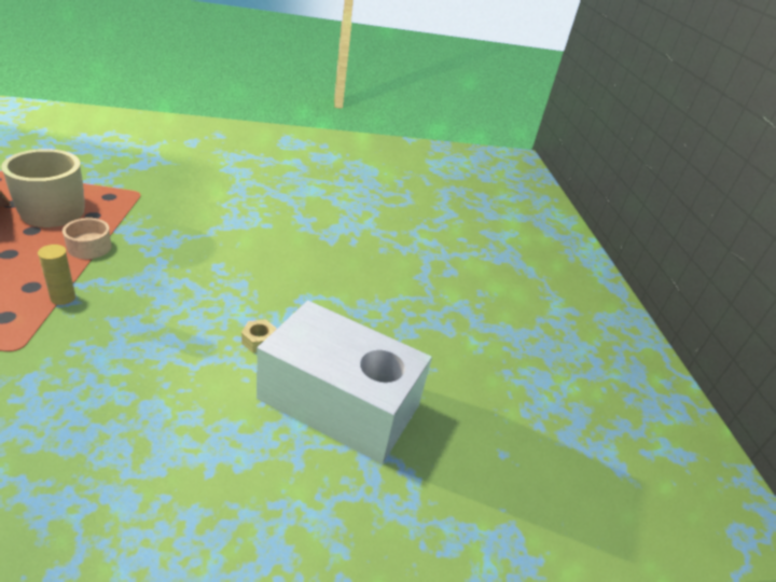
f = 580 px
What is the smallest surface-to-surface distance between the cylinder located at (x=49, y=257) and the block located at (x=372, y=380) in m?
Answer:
0.194
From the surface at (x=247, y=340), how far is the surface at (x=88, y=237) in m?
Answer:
0.216
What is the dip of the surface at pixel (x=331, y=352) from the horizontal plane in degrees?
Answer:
0
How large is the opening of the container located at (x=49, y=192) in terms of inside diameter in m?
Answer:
0.058
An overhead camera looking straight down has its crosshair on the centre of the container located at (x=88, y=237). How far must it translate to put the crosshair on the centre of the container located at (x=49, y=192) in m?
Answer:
0.079
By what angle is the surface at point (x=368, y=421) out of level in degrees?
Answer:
90
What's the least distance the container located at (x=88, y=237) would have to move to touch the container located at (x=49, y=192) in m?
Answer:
0.027
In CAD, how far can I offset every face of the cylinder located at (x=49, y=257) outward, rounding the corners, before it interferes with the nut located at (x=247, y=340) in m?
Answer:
0.153
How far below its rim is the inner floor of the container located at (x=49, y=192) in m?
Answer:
0.048
